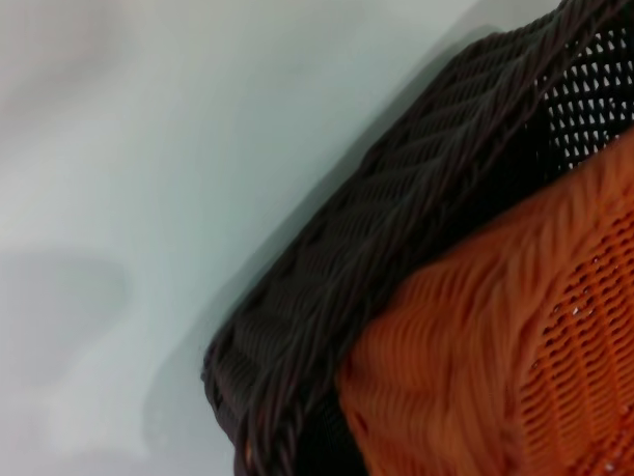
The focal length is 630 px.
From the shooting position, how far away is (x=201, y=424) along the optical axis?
0.28 metres

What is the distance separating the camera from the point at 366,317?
0.672ft

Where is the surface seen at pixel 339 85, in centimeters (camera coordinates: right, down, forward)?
(1.1, -7.1, 29.2)

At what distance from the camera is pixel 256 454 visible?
18.5cm

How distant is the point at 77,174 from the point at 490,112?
0.492ft

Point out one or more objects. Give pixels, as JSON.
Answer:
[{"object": "orange wall", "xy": [529, 351]}]

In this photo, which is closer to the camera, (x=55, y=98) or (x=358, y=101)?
(x=55, y=98)

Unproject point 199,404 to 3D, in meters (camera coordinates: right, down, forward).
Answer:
(-0.052, 0.074, 0.282)

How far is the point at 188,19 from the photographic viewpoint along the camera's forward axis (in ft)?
0.79

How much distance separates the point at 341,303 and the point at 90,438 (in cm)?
12.4

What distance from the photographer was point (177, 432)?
0.28 metres

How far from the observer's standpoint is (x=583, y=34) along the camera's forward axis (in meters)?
0.24

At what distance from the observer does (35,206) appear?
0.22m

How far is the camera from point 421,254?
0.703 ft

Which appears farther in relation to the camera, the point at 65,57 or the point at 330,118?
the point at 330,118

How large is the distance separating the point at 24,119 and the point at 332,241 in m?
0.12

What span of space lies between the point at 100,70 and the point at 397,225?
0.12 metres
